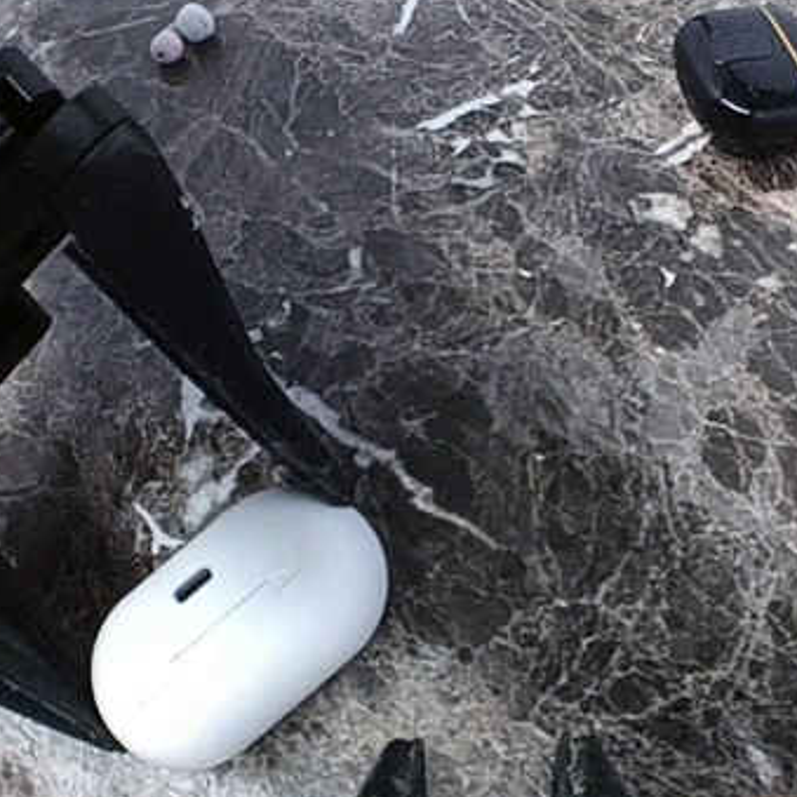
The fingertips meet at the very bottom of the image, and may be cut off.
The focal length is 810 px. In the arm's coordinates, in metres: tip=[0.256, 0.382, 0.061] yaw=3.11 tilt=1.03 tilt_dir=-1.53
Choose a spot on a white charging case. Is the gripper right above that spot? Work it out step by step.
White charging case: at (269, 598)
Spot straight below the gripper: (524, 791)
Offset right in the picture ~ -0.044 m
Offset up in the picture ~ 0.033 m
Picture right, in the arm's axes = (cos(yaw), sin(yaw)) = (cos(3.11), sin(3.11)) = (-1.000, 0.032)
Picture up, in the arm's axes = (-sin(yaw), cos(yaw)) = (-0.032, -1.000)
Move = offset right * picture right + offset up * picture up = -0.044 * (-1.000, 0.032) + 0.033 * (-0.032, -1.000) = (0.043, -0.034) m
New position = tip + move = (0.256, 0.382) + (0.043, -0.034) = (0.299, 0.348) m
Length of the move = sqrt(0.043**2 + (-0.034)**2) = 0.055 m
Lined up (within 0.02 m)? 0.055 >= 0.02, so no
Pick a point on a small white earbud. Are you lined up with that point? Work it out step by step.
Small white earbud: at (196, 22)
Spot straight below the gripper: (524, 791)
Offset right in the picture ~ -0.116 m
Offset up in the picture ~ 0.253 m
Picture right, in the arm's axes = (cos(yaw), sin(yaw)) = (cos(3.11), sin(3.11)) = (-1.000, 0.032)
Picture up, in the arm's axes = (-sin(yaw), cos(yaw)) = (-0.032, -1.000)
Move = offset right * picture right + offset up * picture up = -0.116 * (-1.000, 0.032) + 0.253 * (-0.032, -1.000) = (0.108, -0.257) m
New position = tip + move = (0.256, 0.382) + (0.108, -0.257) = (0.364, 0.125) m
Length of the move = sqrt(0.108**2 + (-0.257)**2) = 0.279 m
Lined up (within 0.02 m)? 0.279 >= 0.02, so no
